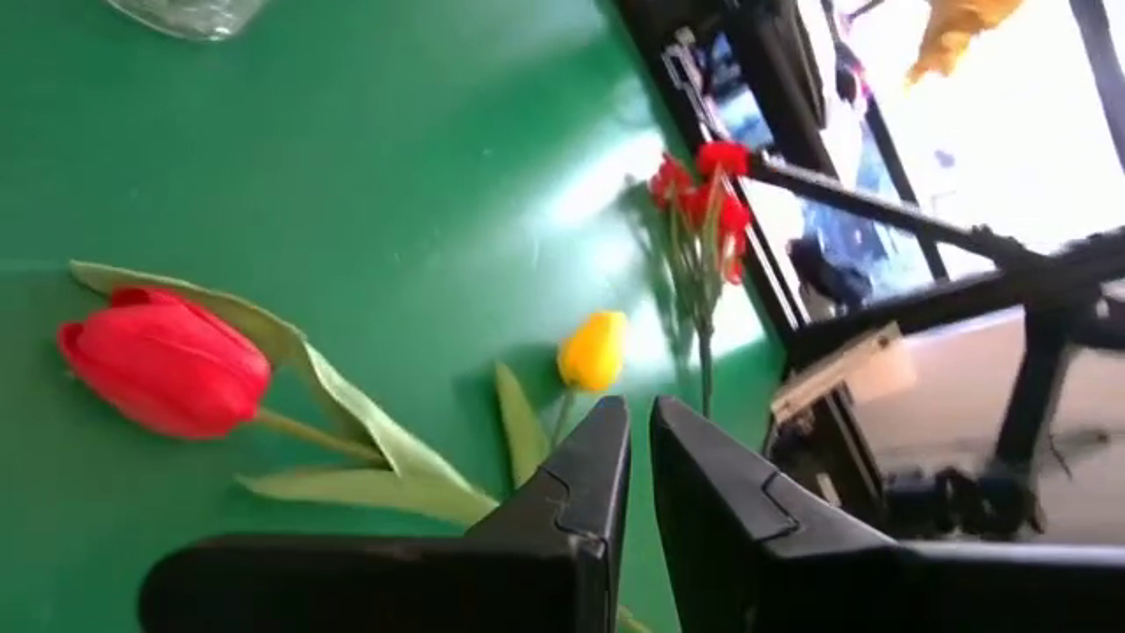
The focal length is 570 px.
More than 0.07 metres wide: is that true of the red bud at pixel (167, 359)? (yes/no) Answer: no
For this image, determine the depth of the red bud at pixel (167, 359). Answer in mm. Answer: 146
